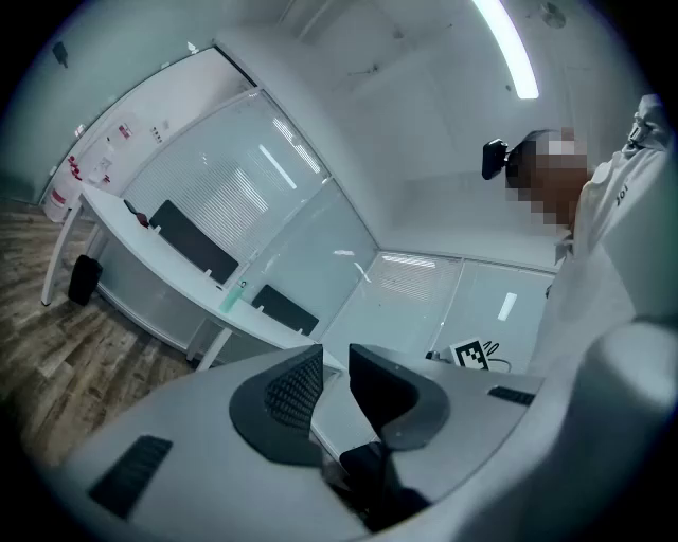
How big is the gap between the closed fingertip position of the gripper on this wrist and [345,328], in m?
1.903

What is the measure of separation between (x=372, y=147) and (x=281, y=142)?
1409 millimetres

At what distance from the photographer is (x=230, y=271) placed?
121.7 cm

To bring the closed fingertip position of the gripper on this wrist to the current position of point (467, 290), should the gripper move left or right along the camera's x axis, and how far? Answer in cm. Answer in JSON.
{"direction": "right", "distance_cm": 126.4}

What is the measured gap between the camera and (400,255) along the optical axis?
6.896 feet

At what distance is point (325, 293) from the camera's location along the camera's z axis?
193.0 cm

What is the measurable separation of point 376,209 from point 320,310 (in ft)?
5.372

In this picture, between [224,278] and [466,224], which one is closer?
[224,278]

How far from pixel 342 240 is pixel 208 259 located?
1452 millimetres

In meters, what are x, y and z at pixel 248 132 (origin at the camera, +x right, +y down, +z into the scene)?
(-0.838, -1.265, 1.105)

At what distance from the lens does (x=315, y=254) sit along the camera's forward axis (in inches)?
69.70

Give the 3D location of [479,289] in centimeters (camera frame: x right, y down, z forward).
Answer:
(136.9, 20.7, 125.7)

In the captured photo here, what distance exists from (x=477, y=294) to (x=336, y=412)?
1.782 meters

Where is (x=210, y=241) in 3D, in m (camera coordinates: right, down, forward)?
(-1.034, -0.214, 1.082)

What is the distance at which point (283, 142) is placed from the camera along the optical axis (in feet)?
4.367

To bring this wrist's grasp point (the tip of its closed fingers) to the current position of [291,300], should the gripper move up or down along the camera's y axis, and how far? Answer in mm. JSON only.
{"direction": "down", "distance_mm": 290}

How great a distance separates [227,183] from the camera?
1.113 metres

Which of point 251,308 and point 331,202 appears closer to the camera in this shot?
point 251,308

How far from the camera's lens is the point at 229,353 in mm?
1339

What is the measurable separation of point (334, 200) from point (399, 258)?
3.747ft

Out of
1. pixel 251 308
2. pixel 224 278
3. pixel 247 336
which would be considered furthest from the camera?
pixel 251 308

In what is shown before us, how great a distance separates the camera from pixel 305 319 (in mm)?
1763

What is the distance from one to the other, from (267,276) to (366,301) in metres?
1.195

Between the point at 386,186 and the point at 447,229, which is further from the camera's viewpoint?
the point at 386,186

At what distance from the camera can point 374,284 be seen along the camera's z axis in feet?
6.799

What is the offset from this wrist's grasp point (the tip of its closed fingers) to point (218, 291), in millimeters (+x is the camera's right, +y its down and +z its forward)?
(-903, 122, 919)

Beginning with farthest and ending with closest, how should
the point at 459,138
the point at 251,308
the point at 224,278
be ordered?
the point at 459,138, the point at 251,308, the point at 224,278
